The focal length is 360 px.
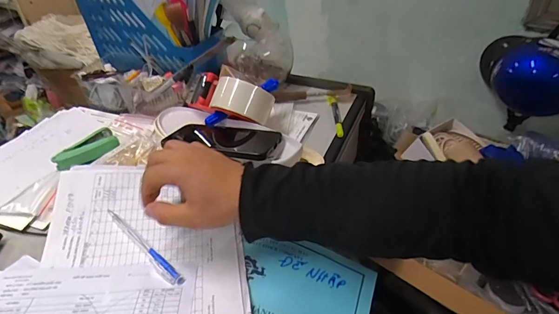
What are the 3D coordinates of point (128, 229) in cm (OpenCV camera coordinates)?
(-17.6, 8.4, 42.4)

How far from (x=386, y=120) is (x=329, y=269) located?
0.91 metres

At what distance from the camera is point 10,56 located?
1.88 metres

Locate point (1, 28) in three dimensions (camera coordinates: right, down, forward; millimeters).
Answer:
(-1303, -602, 1705)

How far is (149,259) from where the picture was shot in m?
0.40

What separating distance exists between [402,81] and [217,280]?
1161 mm

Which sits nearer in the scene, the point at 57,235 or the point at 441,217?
the point at 441,217

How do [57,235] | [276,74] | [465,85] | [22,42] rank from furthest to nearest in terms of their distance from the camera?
[22,42]
[465,85]
[276,74]
[57,235]

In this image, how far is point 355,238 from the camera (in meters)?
0.35

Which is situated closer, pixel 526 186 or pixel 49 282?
pixel 526 186

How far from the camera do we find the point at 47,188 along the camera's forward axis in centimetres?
50.1

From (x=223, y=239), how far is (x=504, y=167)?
0.30 metres

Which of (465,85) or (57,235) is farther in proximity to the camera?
(465,85)

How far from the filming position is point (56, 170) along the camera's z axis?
52.5 centimetres

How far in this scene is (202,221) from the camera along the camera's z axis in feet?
1.16

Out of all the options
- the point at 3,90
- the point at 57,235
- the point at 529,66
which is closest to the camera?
the point at 57,235

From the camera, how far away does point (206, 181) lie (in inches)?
13.68

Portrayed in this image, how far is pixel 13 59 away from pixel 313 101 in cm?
190.3

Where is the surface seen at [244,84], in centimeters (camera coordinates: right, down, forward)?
(-5.0, -10.4, 52.0)

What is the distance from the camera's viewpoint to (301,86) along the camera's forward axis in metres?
0.71

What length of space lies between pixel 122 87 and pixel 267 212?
0.41 m

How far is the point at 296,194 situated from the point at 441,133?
0.93 meters

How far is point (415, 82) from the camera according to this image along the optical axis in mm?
1339
